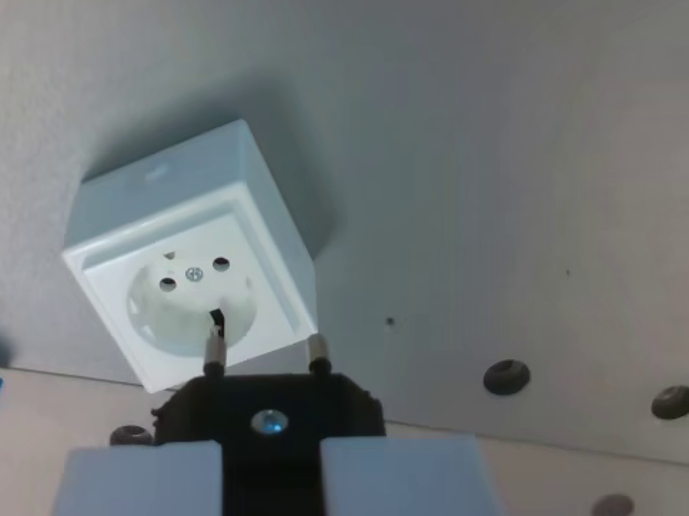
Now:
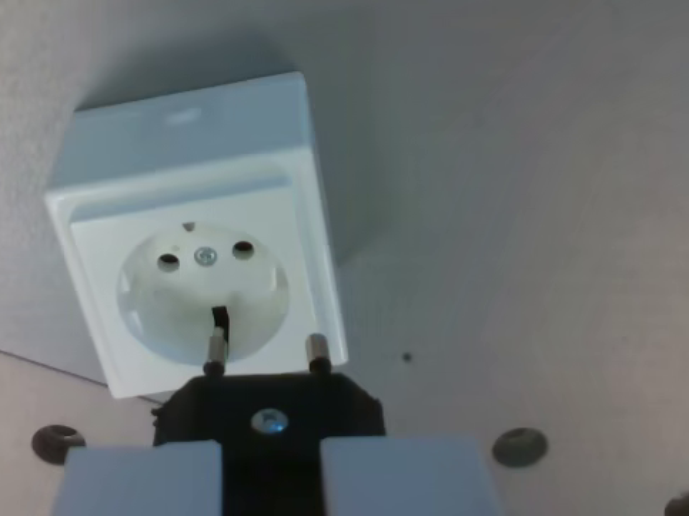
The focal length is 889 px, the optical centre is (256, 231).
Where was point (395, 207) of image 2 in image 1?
[344, 205]
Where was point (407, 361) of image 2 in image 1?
[390, 324]
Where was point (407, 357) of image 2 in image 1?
[389, 321]
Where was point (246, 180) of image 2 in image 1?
[202, 214]
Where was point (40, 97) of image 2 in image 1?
[53, 178]
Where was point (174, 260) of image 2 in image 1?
[171, 281]
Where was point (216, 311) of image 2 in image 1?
[213, 314]
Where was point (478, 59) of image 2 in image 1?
[375, 80]
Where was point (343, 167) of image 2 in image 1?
[294, 183]
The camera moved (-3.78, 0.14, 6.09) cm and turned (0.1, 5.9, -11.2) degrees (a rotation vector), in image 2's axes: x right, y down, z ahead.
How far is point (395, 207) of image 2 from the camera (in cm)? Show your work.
In image 1: (344, 205)
Lens distortion: small
Corrected for the turn = (344, 205) rotated by (-0.1, -5.9, 11.2) degrees = (256, 215)
Shift in x = 256 - 395 = -139 px
Pixels from centre = 256 - 256 = 0 px
Depth = (focal length · move right - pixels from centre · move ahead) / shift = (889 · (-3.78) - 0 · 6.09) / (-139) = (-3360.42 - 0) / (-139) = -3360.42 / (-139) = 24.2 cm
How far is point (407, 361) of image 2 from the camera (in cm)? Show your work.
In image 1: (390, 324)
Lens distortion: small
Corrected for the turn = (390, 324) rotated by (-0.1, -5.9, 11.2) degrees = (278, 340)
Shift in x = 278 - 407 = -129 px
Pixels from centre = 278 - 256 = 22 px
Depth = (focal length · move right - pixels from centre · move ahead) / shift = (889 · (-3.78) - 22 · 6.09) / (-129) = (-3360.42 - 133.98) / (-129) = -3494.4 / (-129) = 27.1 cm
